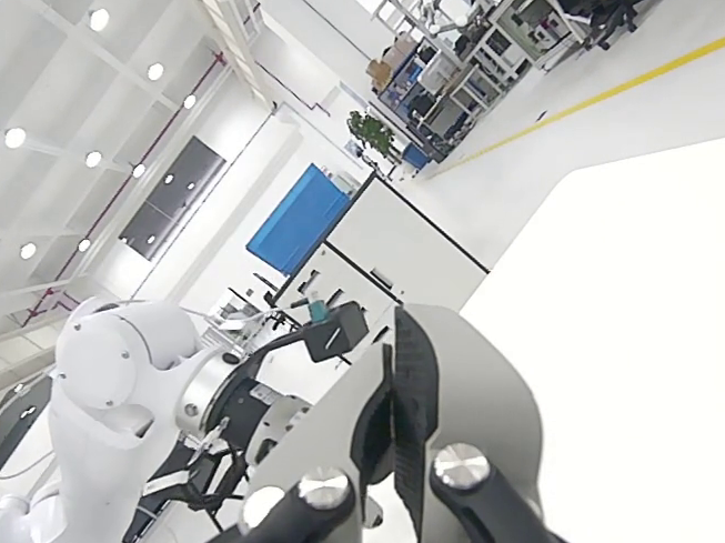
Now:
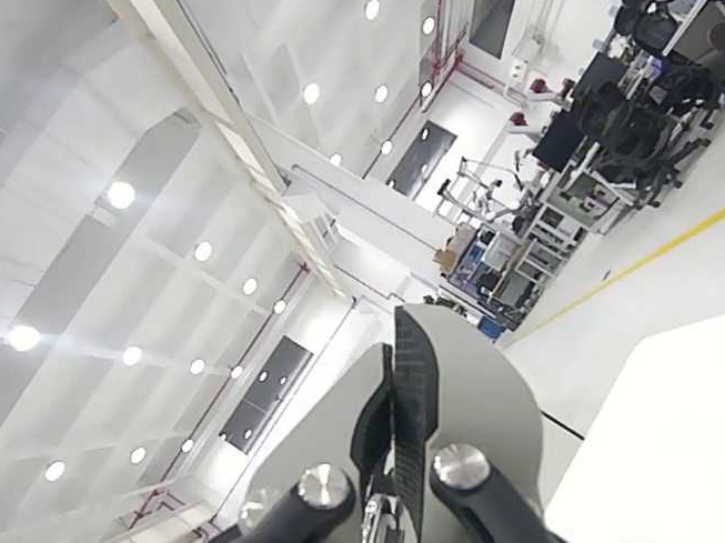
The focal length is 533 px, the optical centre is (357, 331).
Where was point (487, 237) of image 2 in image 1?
[428, 54]
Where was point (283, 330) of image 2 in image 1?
[193, 129]
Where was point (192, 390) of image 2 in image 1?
[87, 185]
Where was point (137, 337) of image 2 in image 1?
[20, 116]
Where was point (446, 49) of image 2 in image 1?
out of view
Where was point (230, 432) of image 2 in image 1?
[131, 236]
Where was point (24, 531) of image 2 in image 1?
out of view
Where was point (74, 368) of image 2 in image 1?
out of view
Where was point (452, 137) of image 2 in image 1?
out of view
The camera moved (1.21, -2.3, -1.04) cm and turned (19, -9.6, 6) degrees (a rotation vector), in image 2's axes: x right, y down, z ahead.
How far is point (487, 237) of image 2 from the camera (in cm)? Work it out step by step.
Match in image 1: (428, 54)
Lens distortion: small
With the camera's turn undone = (428, 54) rotated by (-19, 9.6, -6) degrees = (491, 237)
Parallax in x = 491 - 487 = 4 px, too small to triangulate
Depth ≈ 620.2 cm
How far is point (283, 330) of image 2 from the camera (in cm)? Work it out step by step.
Match in image 1: (193, 129)
Lens distortion: small
With the camera's turn undone = (193, 129) rotated by (-19, 9.6, -6) degrees = (285, 330)
Parallax in x = 285 - 283 = 2 px, too small to triangulate
Depth ≈ 682.7 cm
